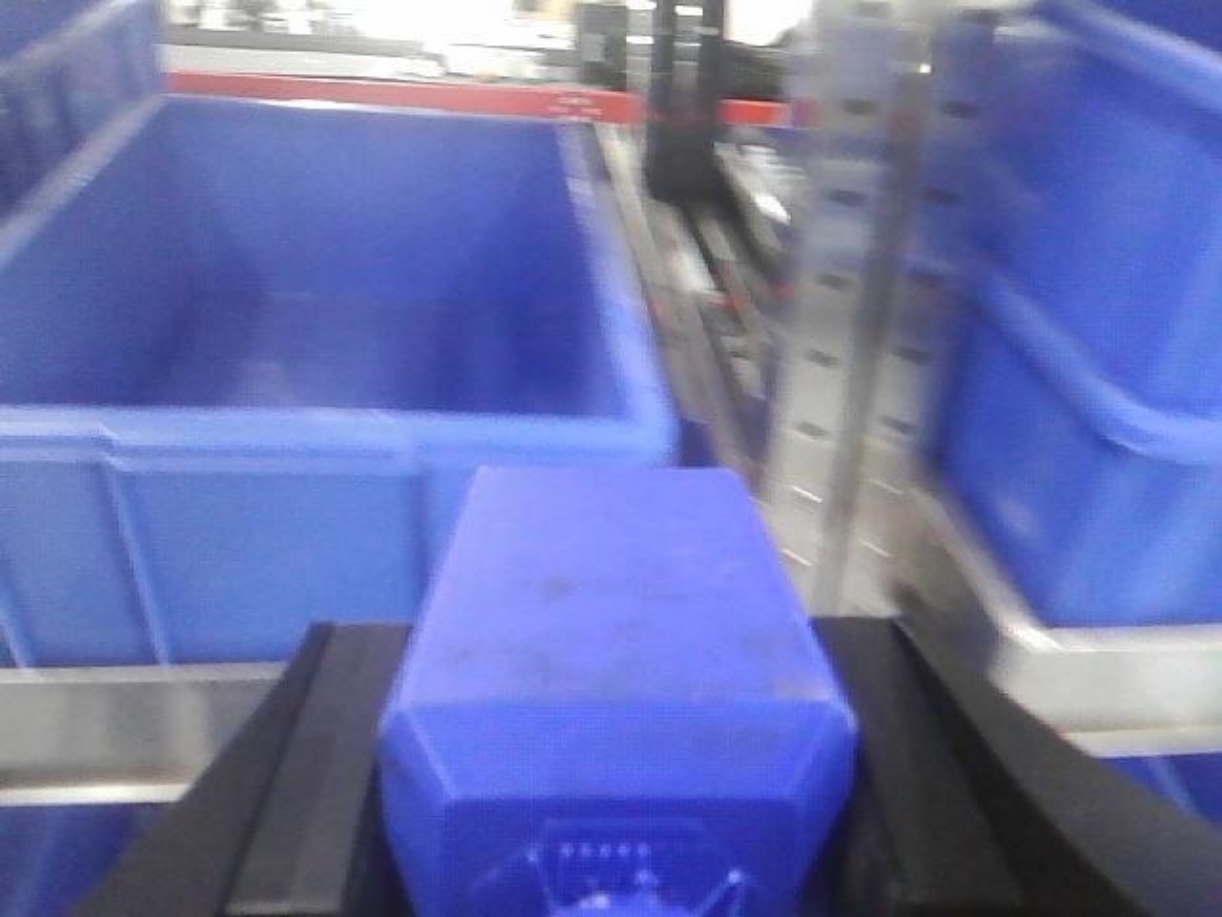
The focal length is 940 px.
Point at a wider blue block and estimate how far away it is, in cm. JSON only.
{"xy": [617, 726], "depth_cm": 7.5}
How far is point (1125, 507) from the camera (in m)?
0.494
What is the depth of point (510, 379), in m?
0.765
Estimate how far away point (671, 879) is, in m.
0.074
